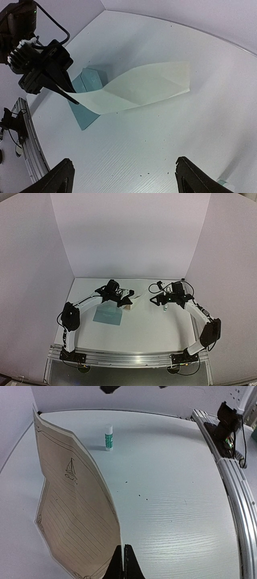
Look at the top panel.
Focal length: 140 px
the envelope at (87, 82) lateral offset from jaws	5.2 inches to the left.
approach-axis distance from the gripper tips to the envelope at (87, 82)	15.8 inches.
